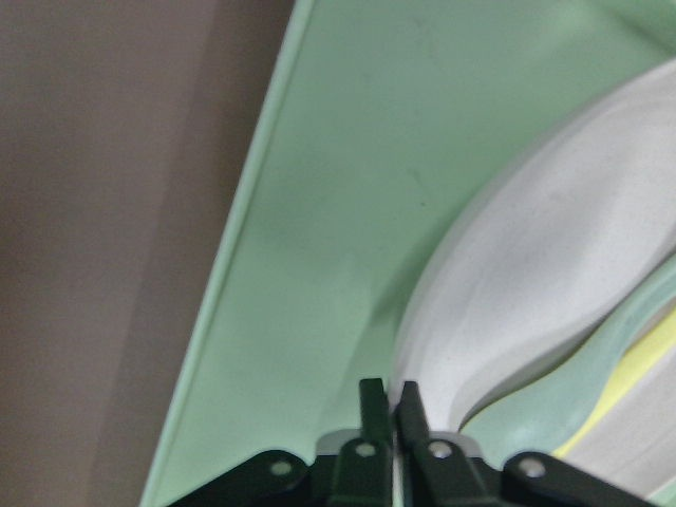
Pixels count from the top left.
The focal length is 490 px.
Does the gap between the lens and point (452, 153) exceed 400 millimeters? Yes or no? no
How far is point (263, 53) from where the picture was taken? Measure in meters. approx. 0.143 meters
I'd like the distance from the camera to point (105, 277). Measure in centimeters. approx. 15.2 centimeters
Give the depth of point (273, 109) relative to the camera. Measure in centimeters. approx. 14.9 centimeters
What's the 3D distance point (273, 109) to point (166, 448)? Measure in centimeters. approx. 12.7 centimeters
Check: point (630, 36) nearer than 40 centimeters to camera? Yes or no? yes
